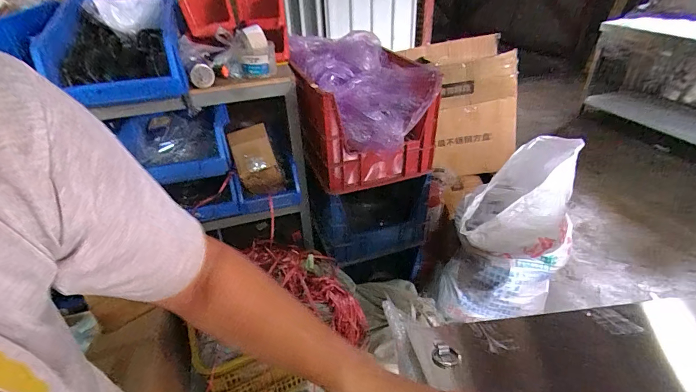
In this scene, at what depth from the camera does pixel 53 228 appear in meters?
0.220

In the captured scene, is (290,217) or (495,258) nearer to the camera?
(495,258)

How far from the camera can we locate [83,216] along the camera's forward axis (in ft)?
0.761

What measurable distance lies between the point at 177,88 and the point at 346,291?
0.790 metres

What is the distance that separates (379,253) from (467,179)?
62.9 centimetres

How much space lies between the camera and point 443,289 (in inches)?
56.76

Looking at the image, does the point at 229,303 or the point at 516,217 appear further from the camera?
the point at 516,217

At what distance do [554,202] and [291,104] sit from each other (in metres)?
0.874

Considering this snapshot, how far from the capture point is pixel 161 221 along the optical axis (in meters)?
0.305

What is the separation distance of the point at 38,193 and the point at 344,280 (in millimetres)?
1101

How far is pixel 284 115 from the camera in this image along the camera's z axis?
124.6cm

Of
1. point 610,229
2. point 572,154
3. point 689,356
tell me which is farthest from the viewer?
point 610,229

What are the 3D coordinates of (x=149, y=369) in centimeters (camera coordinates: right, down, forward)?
(-58.0, 50.6, 105.5)

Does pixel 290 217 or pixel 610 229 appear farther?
pixel 610 229

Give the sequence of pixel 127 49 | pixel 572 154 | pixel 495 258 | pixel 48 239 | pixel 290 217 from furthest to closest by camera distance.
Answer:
1. pixel 290 217
2. pixel 495 258
3. pixel 572 154
4. pixel 127 49
5. pixel 48 239

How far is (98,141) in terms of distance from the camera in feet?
0.800

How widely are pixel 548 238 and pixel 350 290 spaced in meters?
0.661

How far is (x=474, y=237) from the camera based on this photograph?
1.112m

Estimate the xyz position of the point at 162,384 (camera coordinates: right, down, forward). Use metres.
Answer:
(-0.561, 0.568, 1.090)

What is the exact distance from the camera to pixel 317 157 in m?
1.188

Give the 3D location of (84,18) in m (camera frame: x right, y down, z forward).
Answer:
(-0.707, -0.475, 0.967)

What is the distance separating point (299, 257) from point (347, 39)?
787 millimetres

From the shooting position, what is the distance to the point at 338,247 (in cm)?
136.0
